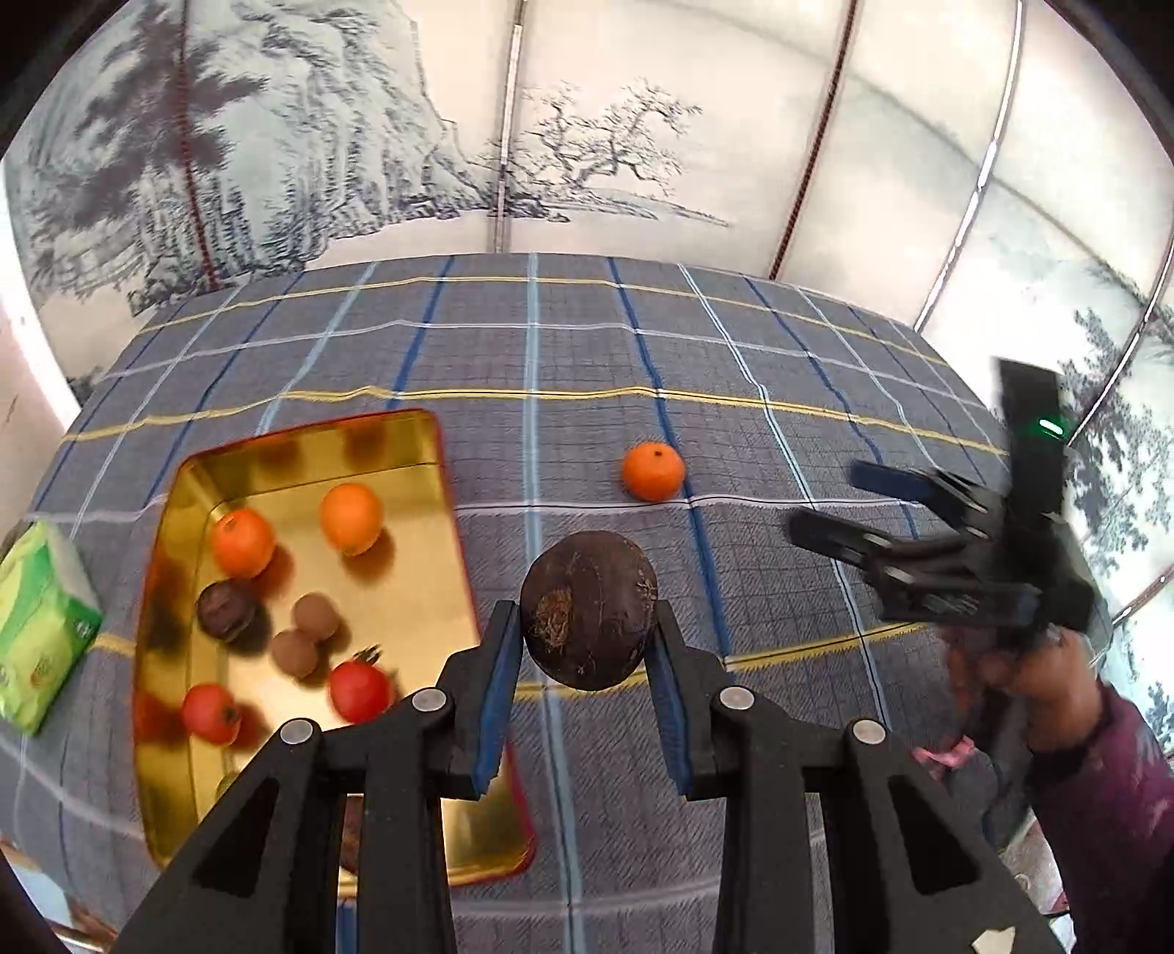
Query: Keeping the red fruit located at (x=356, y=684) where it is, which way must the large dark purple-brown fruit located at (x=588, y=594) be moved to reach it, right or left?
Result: left
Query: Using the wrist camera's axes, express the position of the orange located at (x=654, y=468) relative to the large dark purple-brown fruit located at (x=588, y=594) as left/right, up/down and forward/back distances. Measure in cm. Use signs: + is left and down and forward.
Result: -4.1, -4.0, 17.1
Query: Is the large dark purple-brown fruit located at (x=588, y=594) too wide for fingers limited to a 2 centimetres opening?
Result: Yes.
